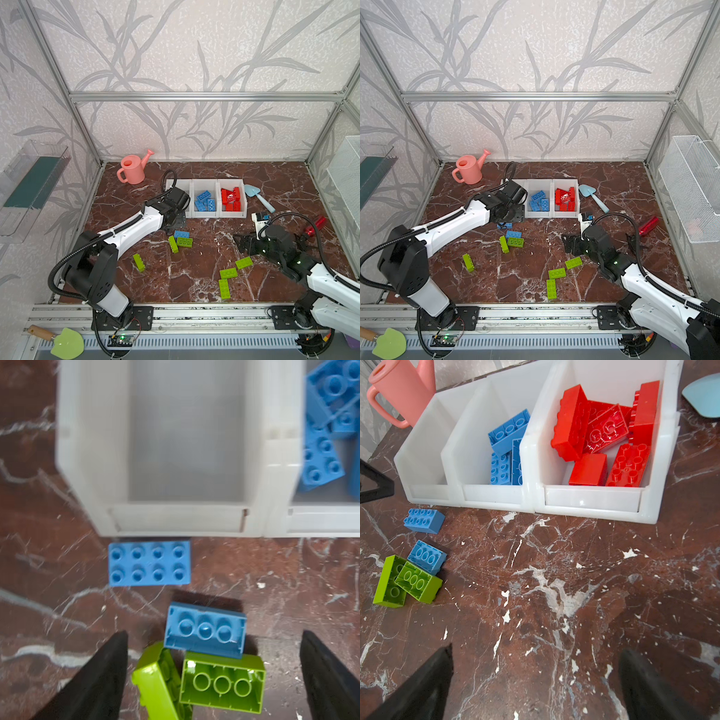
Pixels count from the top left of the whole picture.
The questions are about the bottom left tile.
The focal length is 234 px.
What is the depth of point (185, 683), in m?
0.184
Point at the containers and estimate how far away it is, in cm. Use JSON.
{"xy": [180, 522], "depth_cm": 16.6}
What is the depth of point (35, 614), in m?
0.202
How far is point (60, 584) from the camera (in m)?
0.203
